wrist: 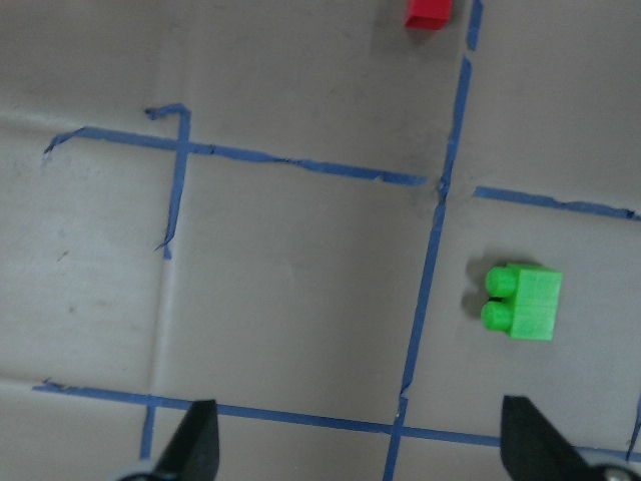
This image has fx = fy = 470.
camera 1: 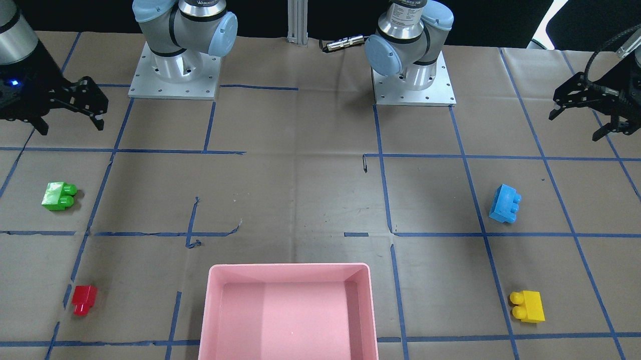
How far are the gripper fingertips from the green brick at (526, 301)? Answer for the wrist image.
About 29.4 cm.
